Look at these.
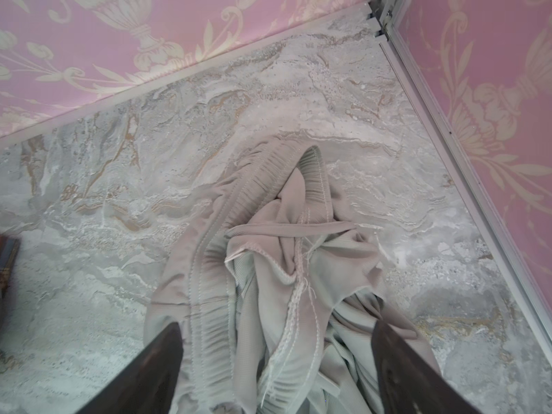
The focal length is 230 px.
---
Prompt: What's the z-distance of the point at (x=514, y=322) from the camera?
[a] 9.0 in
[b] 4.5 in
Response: a

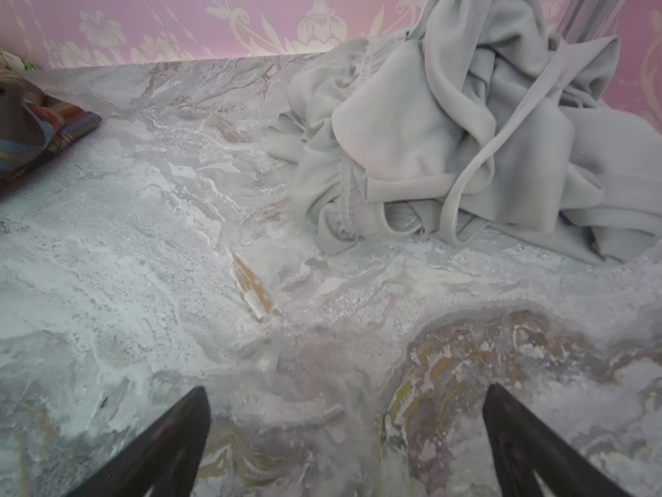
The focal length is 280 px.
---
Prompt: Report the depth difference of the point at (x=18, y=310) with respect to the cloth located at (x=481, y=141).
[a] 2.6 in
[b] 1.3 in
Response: b

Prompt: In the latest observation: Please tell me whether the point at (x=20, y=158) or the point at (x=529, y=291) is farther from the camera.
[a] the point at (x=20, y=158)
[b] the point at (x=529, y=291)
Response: a

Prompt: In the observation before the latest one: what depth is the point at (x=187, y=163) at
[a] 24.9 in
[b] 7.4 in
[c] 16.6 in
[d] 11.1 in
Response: d

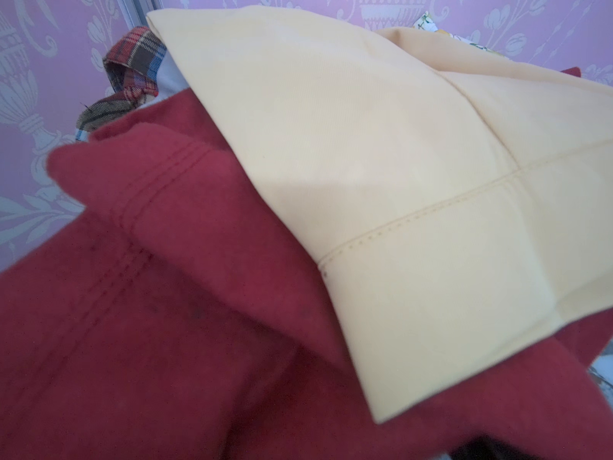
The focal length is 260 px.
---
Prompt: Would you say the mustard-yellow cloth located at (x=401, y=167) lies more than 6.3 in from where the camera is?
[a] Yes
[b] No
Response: b

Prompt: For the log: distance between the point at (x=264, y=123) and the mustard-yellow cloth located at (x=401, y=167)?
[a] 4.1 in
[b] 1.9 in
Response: b

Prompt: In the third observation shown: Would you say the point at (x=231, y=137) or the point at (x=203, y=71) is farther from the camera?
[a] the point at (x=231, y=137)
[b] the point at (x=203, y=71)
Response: b

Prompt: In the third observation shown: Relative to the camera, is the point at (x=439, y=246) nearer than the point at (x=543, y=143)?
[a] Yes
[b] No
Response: a

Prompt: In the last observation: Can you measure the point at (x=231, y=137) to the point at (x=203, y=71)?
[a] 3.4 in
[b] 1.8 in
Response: b

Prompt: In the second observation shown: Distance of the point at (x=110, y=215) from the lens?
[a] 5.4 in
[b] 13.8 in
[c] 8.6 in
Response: c

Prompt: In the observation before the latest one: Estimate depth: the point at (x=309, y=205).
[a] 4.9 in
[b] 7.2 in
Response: b

